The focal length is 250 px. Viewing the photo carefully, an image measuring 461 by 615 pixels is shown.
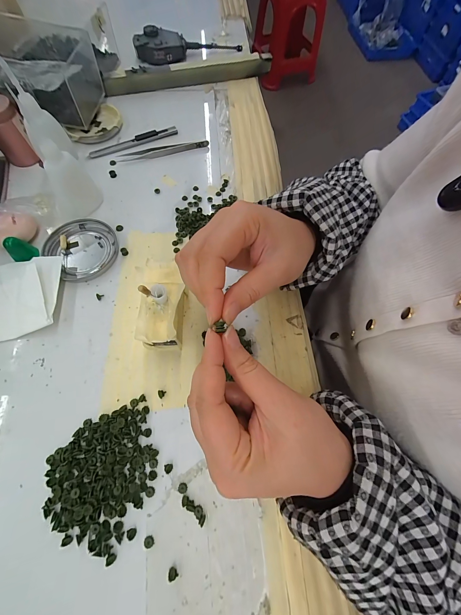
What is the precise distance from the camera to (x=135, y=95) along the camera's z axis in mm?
396

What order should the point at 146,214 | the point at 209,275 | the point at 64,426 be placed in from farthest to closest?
the point at 146,214
the point at 64,426
the point at 209,275

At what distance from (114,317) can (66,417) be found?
9.7cm

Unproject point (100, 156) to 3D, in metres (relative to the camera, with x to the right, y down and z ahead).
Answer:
(-0.182, -0.211, 0.340)

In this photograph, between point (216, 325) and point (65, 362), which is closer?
point (216, 325)

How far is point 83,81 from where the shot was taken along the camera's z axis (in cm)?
34.5

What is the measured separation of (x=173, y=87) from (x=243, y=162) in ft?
0.70

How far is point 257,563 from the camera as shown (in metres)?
0.20

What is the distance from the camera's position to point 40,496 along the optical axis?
7.88 inches

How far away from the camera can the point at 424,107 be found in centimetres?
148.0

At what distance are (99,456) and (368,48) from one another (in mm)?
2915

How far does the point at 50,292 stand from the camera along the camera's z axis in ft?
0.81

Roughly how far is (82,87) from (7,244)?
267mm

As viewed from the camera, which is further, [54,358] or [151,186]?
[151,186]

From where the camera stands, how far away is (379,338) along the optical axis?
0.702ft

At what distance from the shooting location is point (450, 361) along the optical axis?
165mm

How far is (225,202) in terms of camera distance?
1.036ft

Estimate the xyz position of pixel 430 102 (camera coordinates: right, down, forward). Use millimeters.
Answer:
(1179, -1218, 1455)

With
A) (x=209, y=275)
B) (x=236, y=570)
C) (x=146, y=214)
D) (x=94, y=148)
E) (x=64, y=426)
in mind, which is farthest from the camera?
(x=94, y=148)

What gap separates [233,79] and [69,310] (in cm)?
45.8

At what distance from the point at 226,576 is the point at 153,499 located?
0.07 metres

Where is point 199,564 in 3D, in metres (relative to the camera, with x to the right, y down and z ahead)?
(-0.023, 0.187, 0.193)

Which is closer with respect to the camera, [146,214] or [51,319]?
[51,319]
